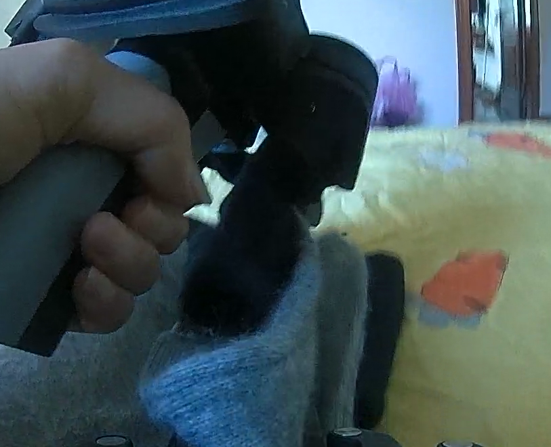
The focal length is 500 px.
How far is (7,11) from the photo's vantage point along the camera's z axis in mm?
2554

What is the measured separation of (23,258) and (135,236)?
0.04 metres

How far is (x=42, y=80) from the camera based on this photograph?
0.388 feet

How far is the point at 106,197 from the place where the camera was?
147mm

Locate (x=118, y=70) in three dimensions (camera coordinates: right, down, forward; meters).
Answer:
(-0.045, -0.045, 0.137)

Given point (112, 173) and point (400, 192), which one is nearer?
point (112, 173)

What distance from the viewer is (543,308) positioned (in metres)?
0.25

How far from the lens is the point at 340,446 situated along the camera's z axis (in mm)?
96

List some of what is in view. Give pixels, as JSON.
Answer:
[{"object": "grey-blue knitted sock", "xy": [244, 398]}]

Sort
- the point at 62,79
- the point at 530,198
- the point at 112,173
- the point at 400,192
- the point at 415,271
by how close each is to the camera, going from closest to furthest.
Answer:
the point at 62,79
the point at 112,173
the point at 415,271
the point at 530,198
the point at 400,192

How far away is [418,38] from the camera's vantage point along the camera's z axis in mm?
2206

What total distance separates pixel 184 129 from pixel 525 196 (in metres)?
0.37

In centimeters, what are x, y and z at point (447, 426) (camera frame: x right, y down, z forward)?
(6.8, 7.8, 17.8)

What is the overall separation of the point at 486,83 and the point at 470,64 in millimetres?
1998

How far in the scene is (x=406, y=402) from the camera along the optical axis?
0.644ft

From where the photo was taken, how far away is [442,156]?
578 mm

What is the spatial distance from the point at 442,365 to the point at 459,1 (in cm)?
232.8
